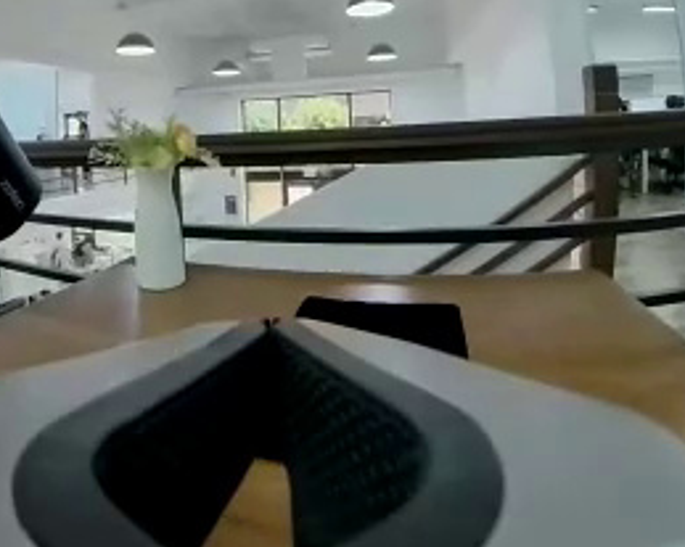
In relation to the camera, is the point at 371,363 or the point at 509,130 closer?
the point at 371,363

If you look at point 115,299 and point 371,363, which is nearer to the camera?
point 371,363

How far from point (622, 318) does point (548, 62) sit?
3.083 meters

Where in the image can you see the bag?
(384, 326)

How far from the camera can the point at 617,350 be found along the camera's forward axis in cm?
51.1

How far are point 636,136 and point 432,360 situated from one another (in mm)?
911

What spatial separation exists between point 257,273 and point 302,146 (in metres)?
0.287

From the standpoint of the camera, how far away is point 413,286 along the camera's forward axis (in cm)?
76.8

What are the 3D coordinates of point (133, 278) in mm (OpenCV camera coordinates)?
(-430, 31, 795)

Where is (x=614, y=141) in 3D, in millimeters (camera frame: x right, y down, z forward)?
(575, -230, 749)

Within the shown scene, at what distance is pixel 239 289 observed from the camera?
2.517 feet

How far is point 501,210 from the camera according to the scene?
89.40 inches

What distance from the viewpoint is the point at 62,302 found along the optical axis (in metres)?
0.657

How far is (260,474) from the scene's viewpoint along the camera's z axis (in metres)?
0.379

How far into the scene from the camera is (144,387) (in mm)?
81

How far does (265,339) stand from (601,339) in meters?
0.571

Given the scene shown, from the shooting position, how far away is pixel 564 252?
224.7 cm

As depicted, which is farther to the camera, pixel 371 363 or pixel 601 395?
pixel 601 395
